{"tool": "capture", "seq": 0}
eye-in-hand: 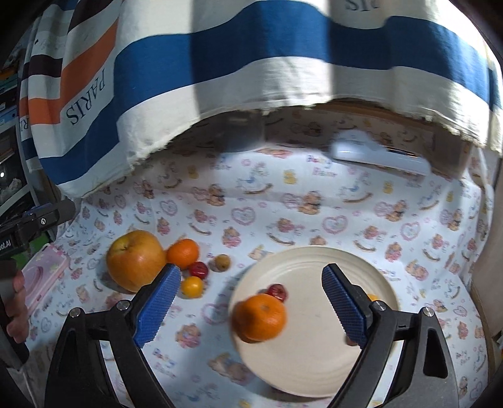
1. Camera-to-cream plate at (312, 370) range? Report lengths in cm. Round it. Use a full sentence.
Measured from the camera, the cream plate at (312, 370) is 13 cm away.
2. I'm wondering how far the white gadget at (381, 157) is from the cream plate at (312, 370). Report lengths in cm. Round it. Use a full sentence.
A string stretched from the cream plate at (312, 370) to the white gadget at (381, 157) would measure 24 cm.
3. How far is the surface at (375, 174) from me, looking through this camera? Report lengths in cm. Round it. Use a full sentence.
The distance between the lens and the surface at (375, 174) is 20 cm.
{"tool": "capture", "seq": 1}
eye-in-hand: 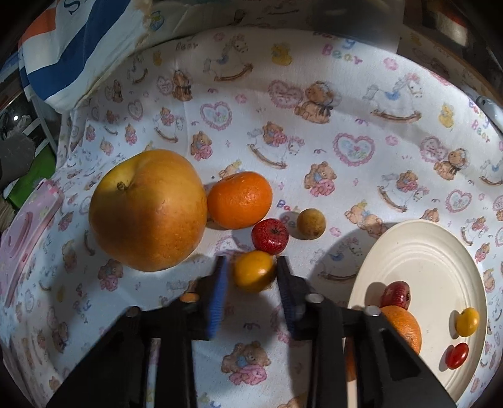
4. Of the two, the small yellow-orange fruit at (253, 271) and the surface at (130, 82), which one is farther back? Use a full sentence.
As for the small yellow-orange fruit at (253, 271) and the surface at (130, 82), the farther away is the surface at (130, 82).
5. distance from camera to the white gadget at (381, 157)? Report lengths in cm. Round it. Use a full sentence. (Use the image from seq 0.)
From where the picture was taken, the white gadget at (381, 157) is about 18 cm away.
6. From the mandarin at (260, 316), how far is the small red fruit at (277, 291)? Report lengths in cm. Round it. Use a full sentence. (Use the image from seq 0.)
The segment joining the mandarin at (260, 316) and the small red fruit at (277, 291) has a length of 5 cm.
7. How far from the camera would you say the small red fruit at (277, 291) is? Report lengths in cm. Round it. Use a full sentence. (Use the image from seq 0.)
The image puts the small red fruit at (277, 291) at a depth of 20 cm.
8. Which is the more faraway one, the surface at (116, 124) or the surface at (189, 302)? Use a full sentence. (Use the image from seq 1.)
Between the surface at (116, 124) and the surface at (189, 302), the more distant from the lens is the surface at (116, 124).
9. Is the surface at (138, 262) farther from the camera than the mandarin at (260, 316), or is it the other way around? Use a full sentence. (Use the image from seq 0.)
Of the surface at (138, 262) and the mandarin at (260, 316), the one farther from the camera is the surface at (138, 262).
